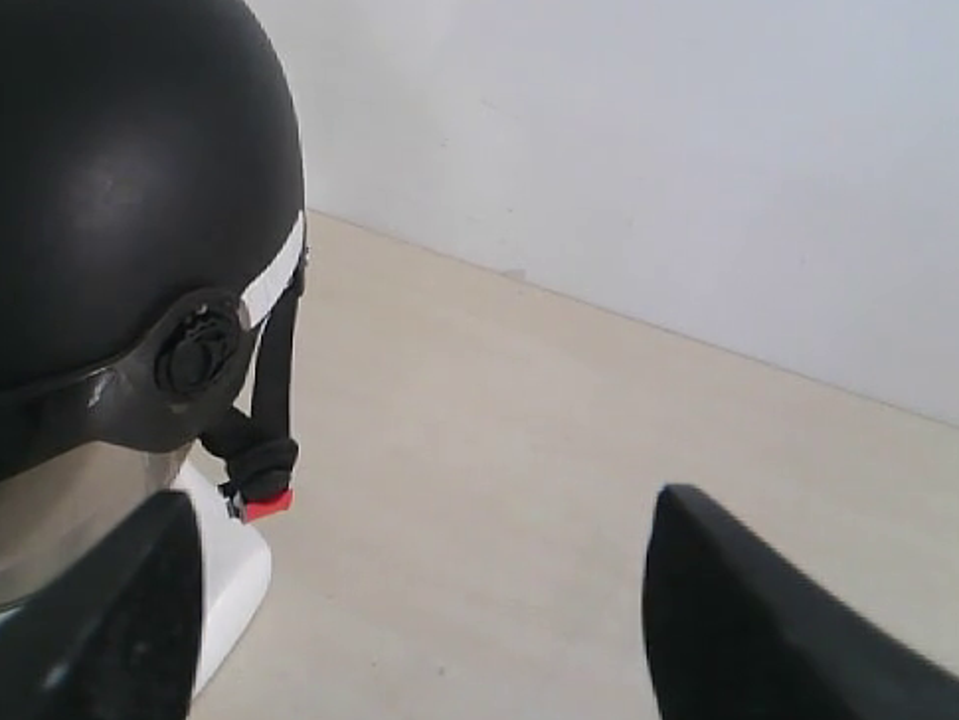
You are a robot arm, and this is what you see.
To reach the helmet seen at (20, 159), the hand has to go left.
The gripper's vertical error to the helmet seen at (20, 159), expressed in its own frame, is 0.3in up.
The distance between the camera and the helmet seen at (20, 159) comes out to 11.3in.
